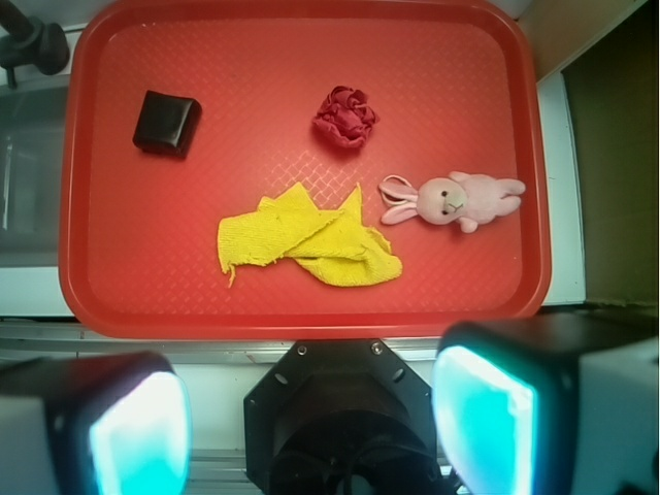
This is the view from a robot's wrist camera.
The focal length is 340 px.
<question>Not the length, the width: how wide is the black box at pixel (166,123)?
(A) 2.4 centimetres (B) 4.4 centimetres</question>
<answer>(B) 4.4 centimetres</answer>
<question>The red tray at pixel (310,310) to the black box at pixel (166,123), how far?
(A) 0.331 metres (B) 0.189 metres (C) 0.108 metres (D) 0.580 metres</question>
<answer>(B) 0.189 metres</answer>
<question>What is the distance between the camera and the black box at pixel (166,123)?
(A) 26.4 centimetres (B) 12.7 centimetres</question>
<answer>(A) 26.4 centimetres</answer>
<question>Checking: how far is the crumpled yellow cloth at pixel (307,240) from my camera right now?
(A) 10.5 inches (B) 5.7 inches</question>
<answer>(A) 10.5 inches</answer>
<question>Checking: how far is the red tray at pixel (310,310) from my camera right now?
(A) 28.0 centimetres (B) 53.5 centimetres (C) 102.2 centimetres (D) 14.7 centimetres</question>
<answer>(A) 28.0 centimetres</answer>
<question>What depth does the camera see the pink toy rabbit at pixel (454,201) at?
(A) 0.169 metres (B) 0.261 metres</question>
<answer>(B) 0.261 metres</answer>
